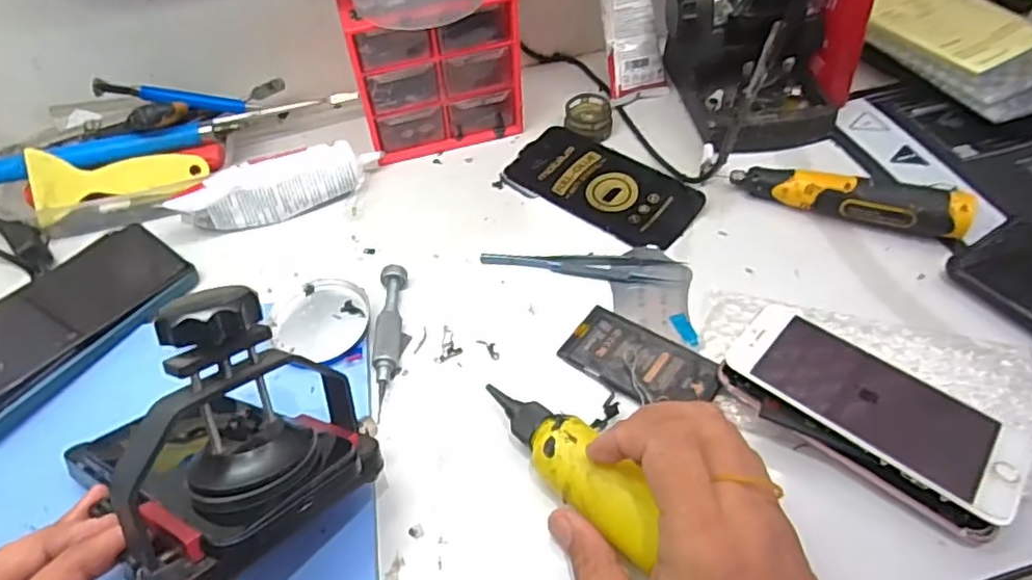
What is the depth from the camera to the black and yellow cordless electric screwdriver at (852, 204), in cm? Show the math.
Opposite edges: (732, 184), (975, 216)
Real span parallel to the image plane ≈ 16.6 cm
Apparent span = √((975 - 732)² + (216 - 184)²) = 245 px
Focal length ≈ 640 px
Distance = focal length · real span / apparent span = 640 · 16.6 / 245 = 43.4 cm
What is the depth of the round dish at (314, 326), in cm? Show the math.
Opposite edges: (270, 318), (369, 318)
Real span parallel to the image plane ≈ 6.3 cm
Apparent span = 369 - 270 = 99 px
Distance = focal length · real span / apparent span = 640 · 6.3 / 99 = 40.7 cm
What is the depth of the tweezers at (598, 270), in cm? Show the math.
Opposite edges: (482, 263), (686, 266)
Real span parallel to the image plane ≈ 13.6 cm
Apparent span = √((686 - 482)² + (266 - 263)²) = 204 px
Distance = focal length · real span / apparent span = 640 · 13.6 / 204 = 42.7 cm
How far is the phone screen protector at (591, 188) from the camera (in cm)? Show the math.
Opposite edges: (523, 147), (687, 228)
Real span parallel to the image plane ≈ 13.8 cm
Apparent span = √((687 - 523)² + (228 - 147)²) = 183 px
Distance = focal length · real span / apparent span = 640 · 13.8 / 183 = 48.3 cm
